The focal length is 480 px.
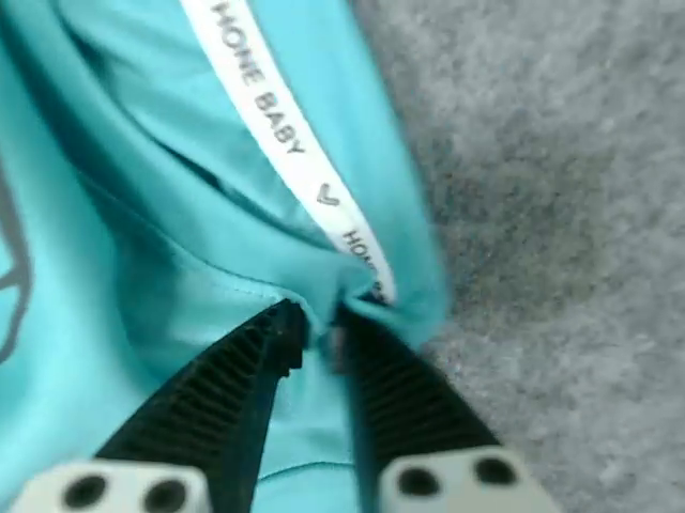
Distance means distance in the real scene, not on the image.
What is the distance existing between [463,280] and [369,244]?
2.6cm

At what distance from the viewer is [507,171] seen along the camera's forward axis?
0.10m

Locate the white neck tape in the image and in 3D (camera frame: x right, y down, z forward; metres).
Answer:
(290, 149), at (-0.009, -0.020, 0.098)

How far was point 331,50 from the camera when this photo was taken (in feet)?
0.28

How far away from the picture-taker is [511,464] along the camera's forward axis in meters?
0.08

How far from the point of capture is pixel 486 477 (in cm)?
7.7

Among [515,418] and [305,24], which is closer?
[305,24]

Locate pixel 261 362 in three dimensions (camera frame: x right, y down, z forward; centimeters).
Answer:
(-1.6, 2.4, 10.4)

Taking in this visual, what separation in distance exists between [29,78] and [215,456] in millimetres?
80

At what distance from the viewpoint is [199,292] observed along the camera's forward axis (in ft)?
0.40

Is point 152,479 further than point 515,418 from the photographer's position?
No

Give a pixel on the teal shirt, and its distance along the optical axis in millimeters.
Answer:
(162, 247), 117 millimeters

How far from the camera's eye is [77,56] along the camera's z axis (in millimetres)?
91

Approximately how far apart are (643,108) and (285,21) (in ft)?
0.22

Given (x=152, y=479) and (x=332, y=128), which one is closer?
(x=152, y=479)

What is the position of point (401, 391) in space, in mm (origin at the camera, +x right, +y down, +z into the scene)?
(13, 28, 97)

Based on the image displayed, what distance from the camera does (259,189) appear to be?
104mm

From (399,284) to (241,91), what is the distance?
0.06 meters

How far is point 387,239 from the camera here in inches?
4.25
